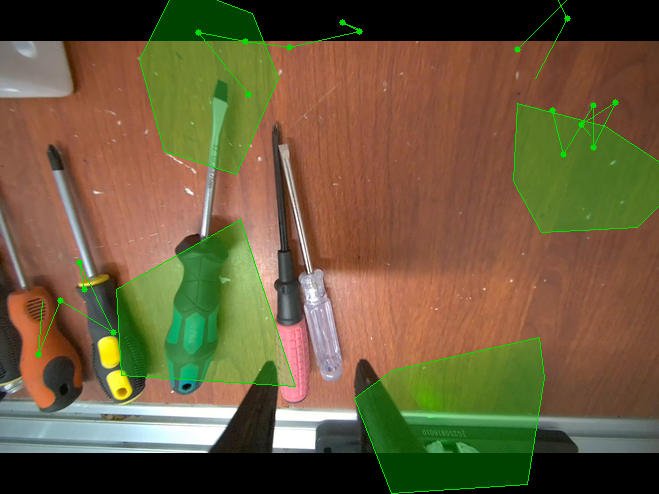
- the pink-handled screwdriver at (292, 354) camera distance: 146 mm
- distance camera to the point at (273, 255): 150 mm
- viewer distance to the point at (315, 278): 141 mm
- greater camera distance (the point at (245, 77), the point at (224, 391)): The point at (224, 391)
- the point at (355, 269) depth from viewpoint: 150 mm
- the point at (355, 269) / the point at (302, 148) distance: 76 mm
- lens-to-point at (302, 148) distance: 130 mm
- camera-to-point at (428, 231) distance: 141 mm
